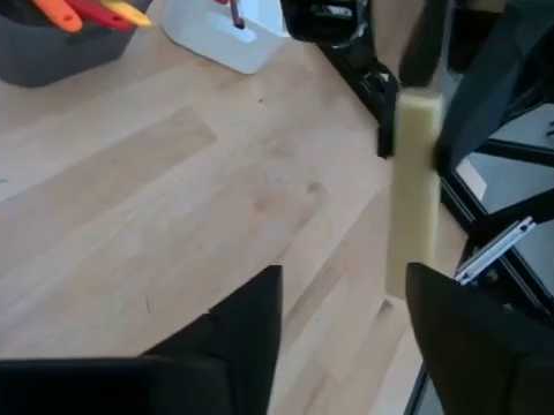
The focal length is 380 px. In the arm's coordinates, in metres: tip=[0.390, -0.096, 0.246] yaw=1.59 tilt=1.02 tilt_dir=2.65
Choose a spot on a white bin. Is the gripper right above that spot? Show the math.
White bin: at (200, 28)
Going straight down, the gripper lands at: (116, 357)
Gap right in the picture ≈ -0.001 m
Gap up in the picture ≈ 0.337 m
Picture right, in the arm's axes = (cos(yaw), sin(yaw)) = (cos(1.59), sin(1.59)) = (-0.019, 1.000)
Picture up, in the arm's axes = (-sin(yaw), cos(yaw)) = (-1.000, -0.019)
Move = gap right · picture right + gap up · picture up = -0.001 · (-0.019, 1.000) + 0.337 · (-1.000, -0.019) = (-0.337, -0.007) m
New position = tip + move = (0.390, -0.096) + (-0.337, -0.007) = (0.053, -0.103) m
Length of the move = √((-0.337)² + (-0.007)²) = 0.337 m
Lined up (within 0.02 m)? 0.337 ≥ 0.02, so no
